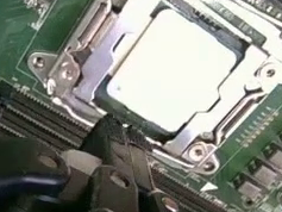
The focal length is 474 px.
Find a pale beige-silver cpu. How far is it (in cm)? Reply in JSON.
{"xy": [186, 60], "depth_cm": 19.0}
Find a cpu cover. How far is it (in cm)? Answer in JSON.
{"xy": [114, 2], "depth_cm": 18.3}
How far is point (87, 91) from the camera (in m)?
0.200
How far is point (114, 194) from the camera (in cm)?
11.3
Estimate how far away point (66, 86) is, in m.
0.202
